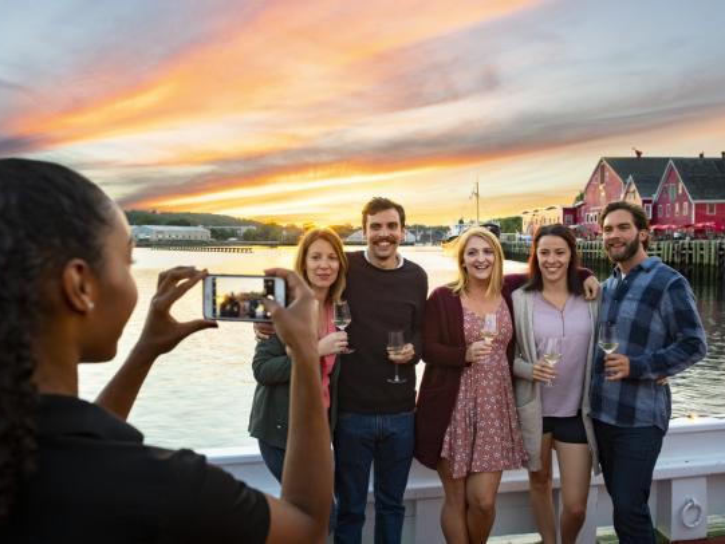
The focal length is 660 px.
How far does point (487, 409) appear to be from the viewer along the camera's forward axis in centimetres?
323

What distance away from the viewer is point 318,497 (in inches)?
39.1

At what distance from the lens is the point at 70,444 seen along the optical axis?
0.77m

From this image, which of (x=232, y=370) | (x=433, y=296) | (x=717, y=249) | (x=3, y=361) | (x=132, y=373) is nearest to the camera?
(x=3, y=361)

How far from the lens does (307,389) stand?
1.03 m

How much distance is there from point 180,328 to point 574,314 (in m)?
2.37

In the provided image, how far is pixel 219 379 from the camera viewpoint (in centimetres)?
1444

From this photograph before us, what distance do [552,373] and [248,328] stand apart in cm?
1896

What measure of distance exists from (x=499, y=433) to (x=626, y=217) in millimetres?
1195

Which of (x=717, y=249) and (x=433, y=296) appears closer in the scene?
(x=433, y=296)

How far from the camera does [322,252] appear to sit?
320 cm

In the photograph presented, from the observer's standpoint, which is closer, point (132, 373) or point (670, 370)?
point (132, 373)

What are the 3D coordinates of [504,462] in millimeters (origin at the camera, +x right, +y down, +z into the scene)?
(681, 915, 3149)

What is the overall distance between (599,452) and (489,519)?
607 millimetres

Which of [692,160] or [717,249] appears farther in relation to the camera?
[692,160]

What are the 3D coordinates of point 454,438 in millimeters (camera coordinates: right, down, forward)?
(445, 801, 3163)

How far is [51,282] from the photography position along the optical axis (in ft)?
2.76

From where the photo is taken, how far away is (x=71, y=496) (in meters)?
0.75

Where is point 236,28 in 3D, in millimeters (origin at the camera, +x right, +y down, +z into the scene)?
(-2499, -4836, 13248)

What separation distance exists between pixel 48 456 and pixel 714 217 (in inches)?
1903

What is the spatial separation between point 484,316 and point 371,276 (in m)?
0.60

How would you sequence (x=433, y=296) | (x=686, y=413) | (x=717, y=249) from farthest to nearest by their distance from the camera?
(x=717, y=249) → (x=686, y=413) → (x=433, y=296)

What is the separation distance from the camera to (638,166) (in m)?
50.9
